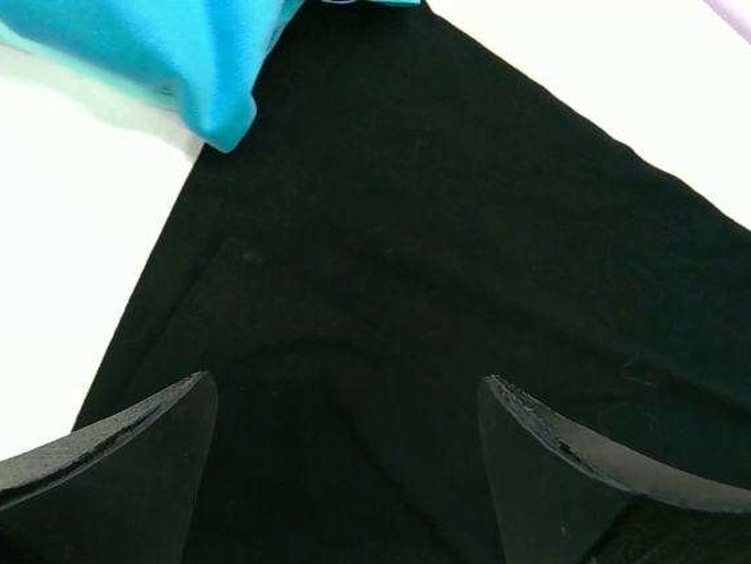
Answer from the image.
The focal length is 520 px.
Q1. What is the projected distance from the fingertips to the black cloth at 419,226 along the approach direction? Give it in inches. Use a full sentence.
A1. The black cloth at 419,226 lies ahead of the gripper tips, along the gripper axis, by 5.7 in.

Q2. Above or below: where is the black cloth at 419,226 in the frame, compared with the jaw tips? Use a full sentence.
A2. In the frame, the black cloth at 419,226 is above the jaw tips.

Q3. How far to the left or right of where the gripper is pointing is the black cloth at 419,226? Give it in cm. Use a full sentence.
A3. The TCP must translate sideways to align with the black cloth at 419,226, by 3.3 cm to the right.

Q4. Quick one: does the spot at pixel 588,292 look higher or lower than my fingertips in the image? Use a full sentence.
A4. The spot at pixel 588,292 is higher in the image.

